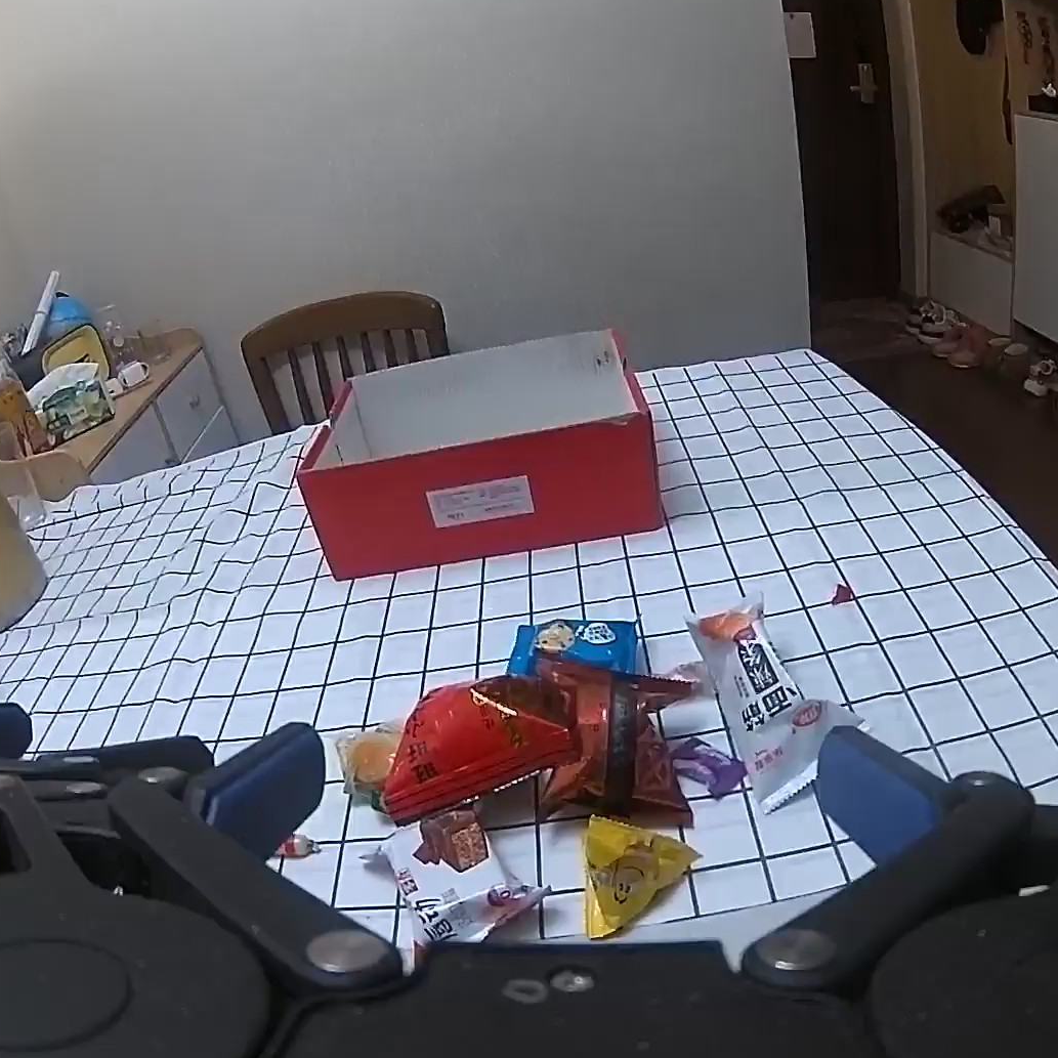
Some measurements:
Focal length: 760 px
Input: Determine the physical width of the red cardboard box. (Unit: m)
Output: 0.270 m
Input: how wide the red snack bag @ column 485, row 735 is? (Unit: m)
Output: 0.058 m
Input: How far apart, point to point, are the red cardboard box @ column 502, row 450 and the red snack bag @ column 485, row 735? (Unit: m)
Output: 0.241 m
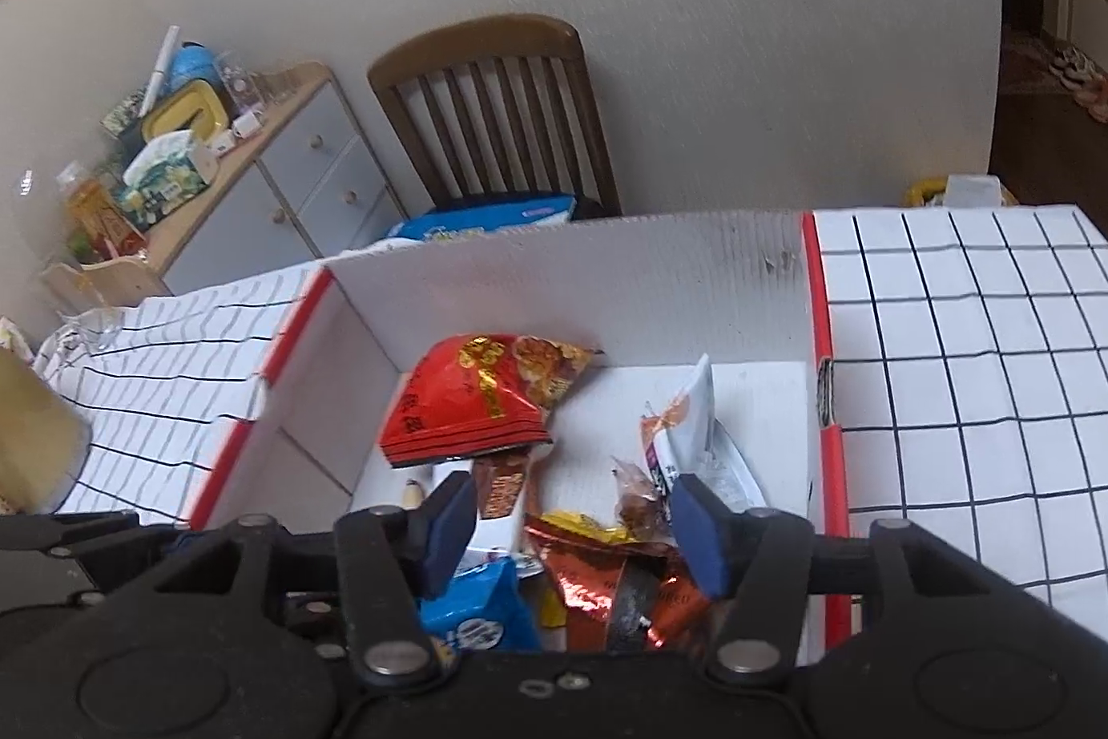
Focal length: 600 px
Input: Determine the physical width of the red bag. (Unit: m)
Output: 0.059 m
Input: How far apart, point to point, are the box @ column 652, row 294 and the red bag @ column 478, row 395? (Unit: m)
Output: 0.102 m
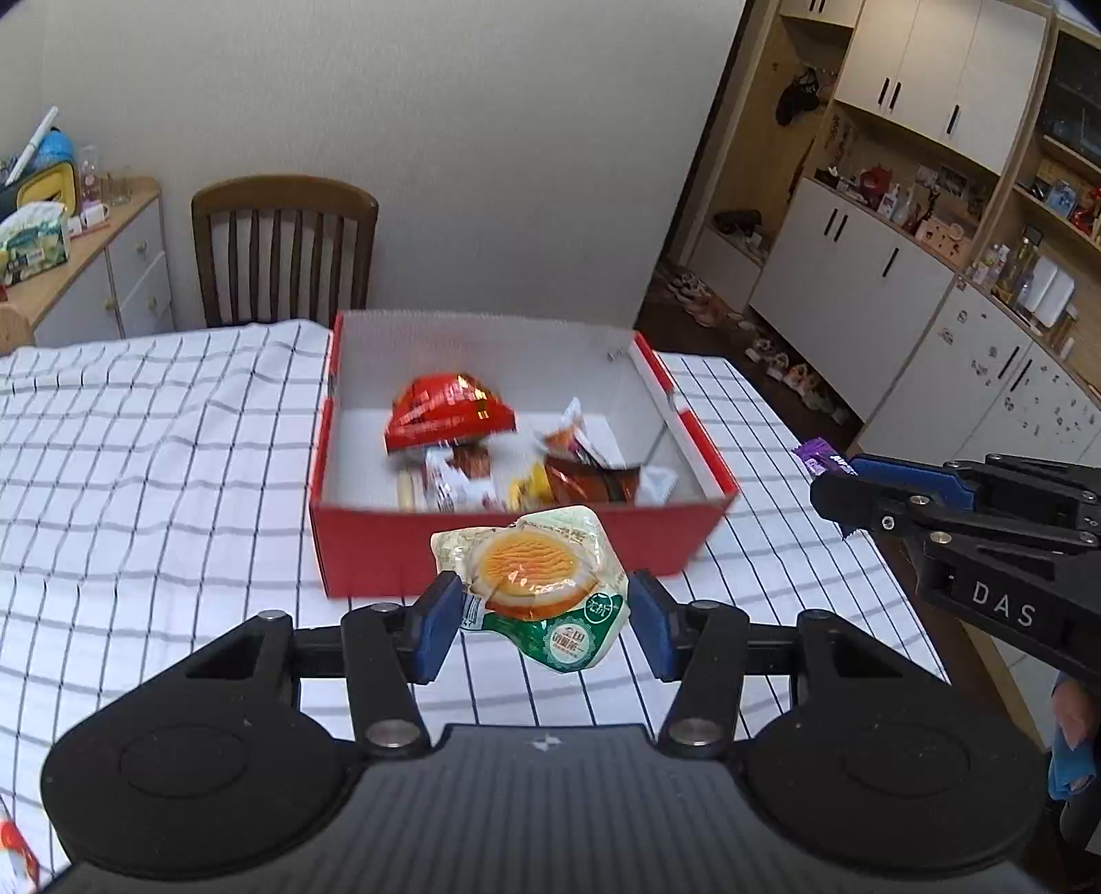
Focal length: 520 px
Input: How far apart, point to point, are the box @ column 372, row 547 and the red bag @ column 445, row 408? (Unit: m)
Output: 0.148 m
